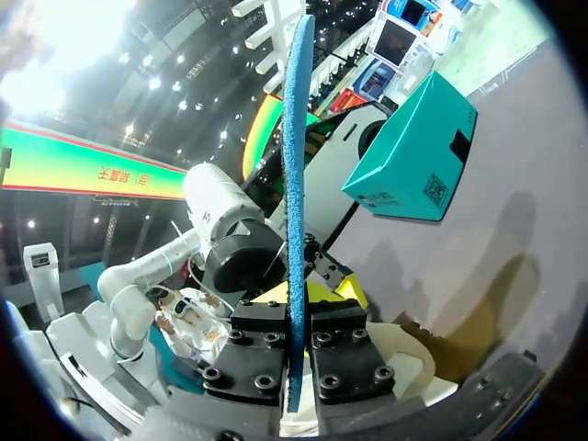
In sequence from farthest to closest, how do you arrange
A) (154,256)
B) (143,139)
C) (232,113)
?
(232,113) → (143,139) → (154,256)

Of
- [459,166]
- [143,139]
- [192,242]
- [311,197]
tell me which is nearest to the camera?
[459,166]

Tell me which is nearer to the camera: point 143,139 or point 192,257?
point 192,257

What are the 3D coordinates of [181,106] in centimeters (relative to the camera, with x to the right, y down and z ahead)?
(-358.0, -323.6, 454.1)

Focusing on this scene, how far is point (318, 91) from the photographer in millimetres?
6716

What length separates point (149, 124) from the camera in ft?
13.508

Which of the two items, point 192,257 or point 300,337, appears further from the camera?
point 192,257

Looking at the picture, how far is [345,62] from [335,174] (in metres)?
7.095

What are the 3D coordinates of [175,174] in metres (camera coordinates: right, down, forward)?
(-3.984, -1.217, 5.319)

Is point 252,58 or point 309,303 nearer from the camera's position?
point 309,303

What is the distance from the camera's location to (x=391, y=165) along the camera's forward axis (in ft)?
0.861

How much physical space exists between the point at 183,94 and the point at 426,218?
6567 millimetres

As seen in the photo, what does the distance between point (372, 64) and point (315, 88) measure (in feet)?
8.590

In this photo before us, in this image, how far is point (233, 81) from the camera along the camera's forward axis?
524.6cm

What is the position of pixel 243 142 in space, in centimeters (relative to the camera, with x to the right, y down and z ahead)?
(-196.2, -244.2, 642.3)

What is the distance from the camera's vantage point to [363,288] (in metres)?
0.376

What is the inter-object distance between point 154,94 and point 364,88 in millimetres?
7158

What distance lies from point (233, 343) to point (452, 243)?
0.928 ft

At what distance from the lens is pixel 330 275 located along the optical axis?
0.613 feet

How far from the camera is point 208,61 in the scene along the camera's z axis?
4186 millimetres

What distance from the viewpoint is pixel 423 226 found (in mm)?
308

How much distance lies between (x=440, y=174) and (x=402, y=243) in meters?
0.155

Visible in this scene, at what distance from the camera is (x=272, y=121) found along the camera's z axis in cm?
633.0
